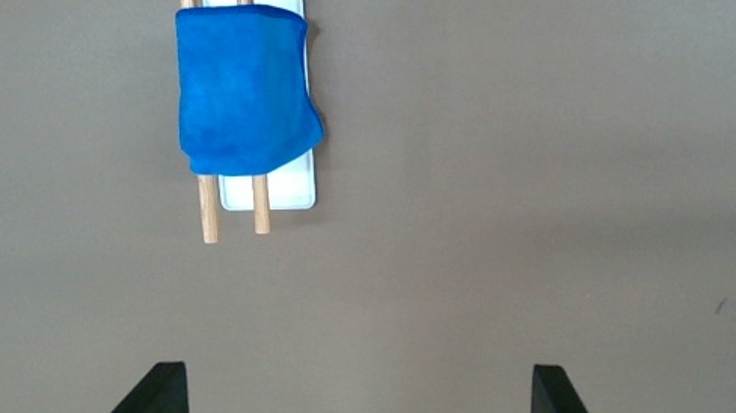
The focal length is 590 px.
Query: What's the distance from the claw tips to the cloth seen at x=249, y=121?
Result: 39.5 cm.
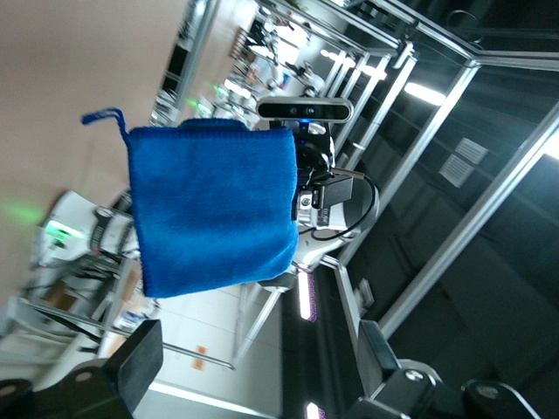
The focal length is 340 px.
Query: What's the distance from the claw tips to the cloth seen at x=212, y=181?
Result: 11.8 cm.
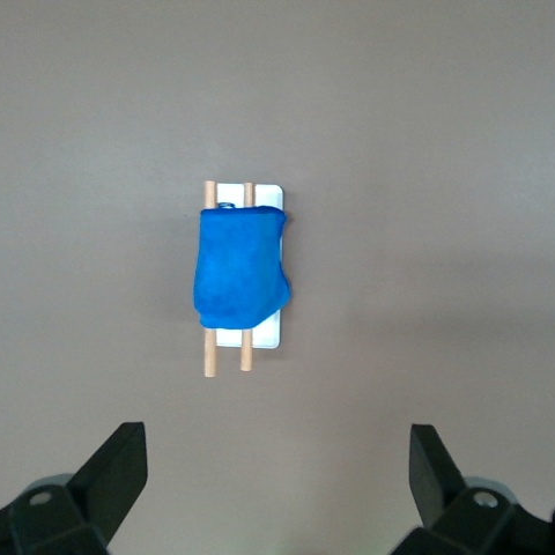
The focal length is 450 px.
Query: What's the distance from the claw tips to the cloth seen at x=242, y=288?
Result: 39.3 cm.
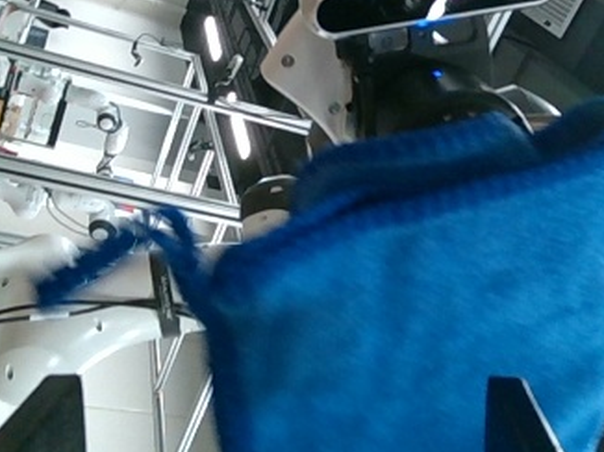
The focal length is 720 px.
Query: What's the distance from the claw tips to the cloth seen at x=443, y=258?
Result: 5.7 cm.
